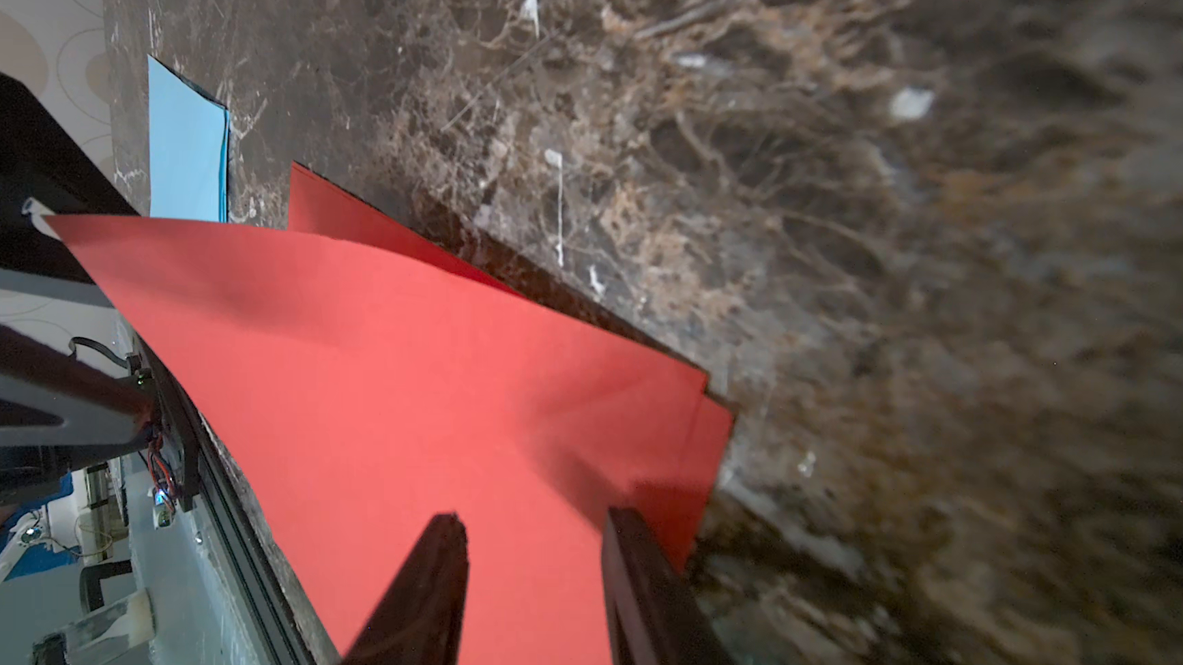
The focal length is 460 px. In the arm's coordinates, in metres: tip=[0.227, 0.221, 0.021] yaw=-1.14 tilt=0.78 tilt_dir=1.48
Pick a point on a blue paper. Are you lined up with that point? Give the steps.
Blue paper: at (186, 150)
Going straight down, the gripper lands at: (576, 504)
Error right in the picture ≈ -0.310 m
Error up in the picture ≈ 0.102 m
Picture right, in the arm's axes = (cos(yaw), sin(yaw)) = (cos(-1.14), sin(-1.14)) = (0.418, -0.909)
Picture up, in the arm's axes = (-sin(yaw), cos(yaw)) = (0.909, 0.418)
Move = error right × picture right + error up × picture up = -0.310 × (0.418, -0.909) + 0.102 × (0.909, 0.418) = (-0.037, 0.324) m
Target = tip + move = (0.227, 0.221) + (-0.037, 0.324) = (0.190, 0.545) m
Distance to move = √((-0.037)² + 0.324²) = 0.326 m
Lined up (within 0.02 m)? 0.326 ≥ 0.02, so no
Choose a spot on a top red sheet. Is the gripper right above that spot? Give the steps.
Top red sheet: at (413, 376)
Going straight down, the gripper lands at: (576, 504)
Error right in the picture ≈ -0.060 m
Error up in the picture ≈ 0.016 m
Picture right, in the arm's axes = (cos(yaw), sin(yaw)) = (cos(-1.14), sin(-1.14)) = (0.418, -0.909)
Picture up, in the arm's axes = (-sin(yaw), cos(yaw)) = (0.909, 0.418)
Move = error right × picture right + error up × picture up = -0.060 × (0.418, -0.909) + 0.016 × (0.909, 0.418) = (-0.011, 0.061) m
Target = tip + move = (0.227, 0.221) + (-0.011, 0.061) = (0.216, 0.282) m
Distance to move = √((-0.011)² + 0.061²) = 0.062 m
Lined up (within 0.02 m)? 0.062 ≥ 0.02, so no
